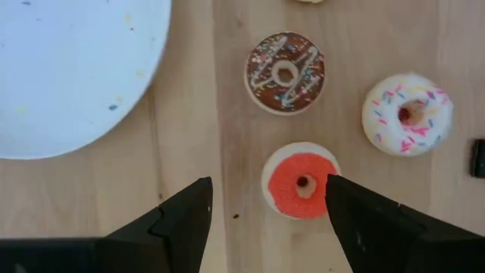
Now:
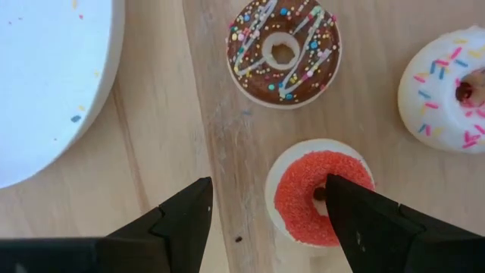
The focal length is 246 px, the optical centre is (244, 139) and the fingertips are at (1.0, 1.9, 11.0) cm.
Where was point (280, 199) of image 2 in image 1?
[272, 184]
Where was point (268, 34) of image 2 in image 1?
[277, 61]
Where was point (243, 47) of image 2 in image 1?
[259, 67]
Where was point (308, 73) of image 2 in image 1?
[303, 91]
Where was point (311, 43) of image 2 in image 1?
[306, 71]
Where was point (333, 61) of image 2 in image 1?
[320, 85]
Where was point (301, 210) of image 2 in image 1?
[287, 193]
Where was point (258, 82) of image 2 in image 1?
[268, 93]
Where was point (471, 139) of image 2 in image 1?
[406, 146]
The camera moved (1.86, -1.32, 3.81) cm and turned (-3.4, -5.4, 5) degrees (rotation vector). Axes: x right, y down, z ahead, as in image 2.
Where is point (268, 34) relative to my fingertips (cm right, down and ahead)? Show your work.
Match in image 1: (277, 61)
Lens distortion: small
Corrected for the turn = (277, 61) rotated by (3.4, 5.4, -5) degrees = (294, 39)
Parallax in x = 294 - 268 = 26 px
Pixels from centre = 294 - 244 = 50 px
Depth = (focal length · move right - pixels from centre · move ahead) / parallax = (246 · 1.86 - 50 · 3.81) / 26 = (457.56 - 190.5) / 26 = 267.06 / 26 = 10.3 cm
Right of the camera = (x - centre x) · depth / focal length = (268 - 244) · 10.3 / 246 = 1.0 cm
Down from the camera = (y - centre y) · depth / focal length = (34 - 139) · 10.3 / 246 = -4.4 cm
Offset = (right, down, depth) - fingertips = (1.0, -4.4, 10.3) - (1.0, 1.9, 11.0) = (0.0, -6.3, -0.7) cm
Would the fingertips close on that exact spot? no
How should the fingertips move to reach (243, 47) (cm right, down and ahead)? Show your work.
Match in image 1: (259, 67)
Lens distortion: small
Corrected for the turn = (259, 67) rotated by (3.4, 5.4, -5) degrees = (276, 48)
Parallax in x = 276 - 243 = 33 px
Pixels from centre = 276 - 244 = 32 px
Depth = (focal length · move right - pixels from centre · move ahead) / parallax = (246 · 1.86 - 32 · 3.81) / 33 = (457.56 - 121.92) / 33 = 335.64 / 33 = 10.2 cm
Right of the camera = (x - centre x) · depth / focal length = (243 - 244) · 10.2 / 246 = 0.0 cm
Down from the camera = (y - centre y) · depth / focal length = (47 - 139) · 10.2 / 246 = -3.8 cm
Offset = (right, down, depth) - fingertips = (0.0, -3.8, 10.2) - (1.0, 1.9, 11.0) = (-1.0, -5.7, -0.8) cm
Would the fingertips close on that exact spot? no
